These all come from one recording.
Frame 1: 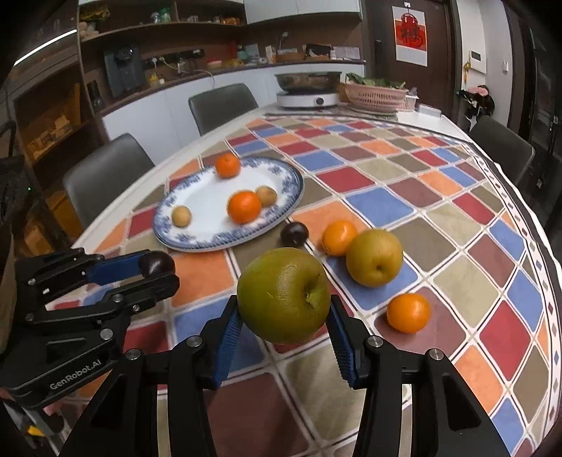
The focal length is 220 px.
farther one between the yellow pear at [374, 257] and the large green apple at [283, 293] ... the yellow pear
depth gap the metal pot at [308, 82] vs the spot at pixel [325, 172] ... 28 centimeters
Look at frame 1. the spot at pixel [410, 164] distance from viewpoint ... 33 centimeters
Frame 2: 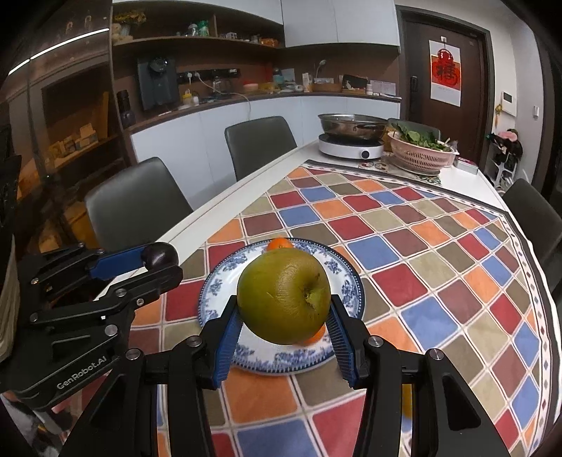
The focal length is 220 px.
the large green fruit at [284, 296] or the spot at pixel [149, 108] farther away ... the spot at pixel [149, 108]
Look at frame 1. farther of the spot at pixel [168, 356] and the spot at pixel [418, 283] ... the spot at pixel [418, 283]
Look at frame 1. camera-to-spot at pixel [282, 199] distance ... 26 centimeters
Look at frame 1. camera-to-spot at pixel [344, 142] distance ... 41 centimeters
